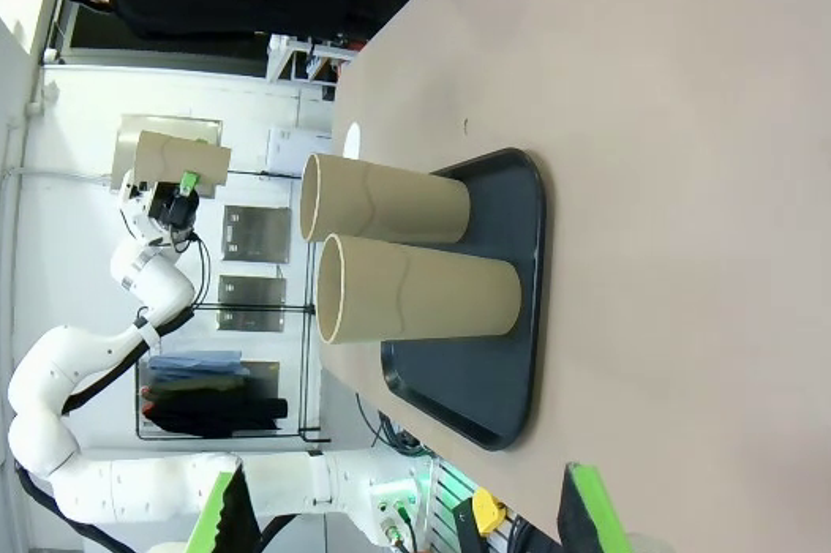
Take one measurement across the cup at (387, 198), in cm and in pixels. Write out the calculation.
Physical size: about 16.6 cm
Edges: (302, 197), (470, 200)
Apparent size = sqrt((470 - 302)^2 + (200 - 197)^2) = 168 px
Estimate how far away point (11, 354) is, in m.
3.61
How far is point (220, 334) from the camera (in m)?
4.09
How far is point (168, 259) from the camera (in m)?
1.11
